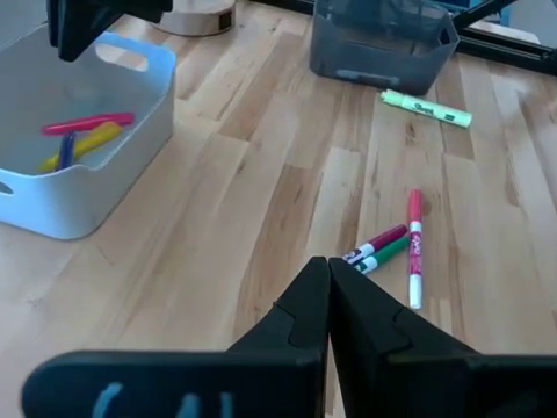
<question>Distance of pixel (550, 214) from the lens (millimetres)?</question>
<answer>~399mm.</answer>
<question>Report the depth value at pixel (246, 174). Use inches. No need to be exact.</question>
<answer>~15in.</answer>
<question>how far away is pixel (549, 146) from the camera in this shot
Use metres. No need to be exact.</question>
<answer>~0.49m.</answer>
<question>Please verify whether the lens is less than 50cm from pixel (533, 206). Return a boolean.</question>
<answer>True</answer>
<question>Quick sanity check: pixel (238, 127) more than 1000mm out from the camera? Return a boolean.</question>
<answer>False</answer>
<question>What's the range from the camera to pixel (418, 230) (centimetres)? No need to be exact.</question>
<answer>~35cm.</answer>
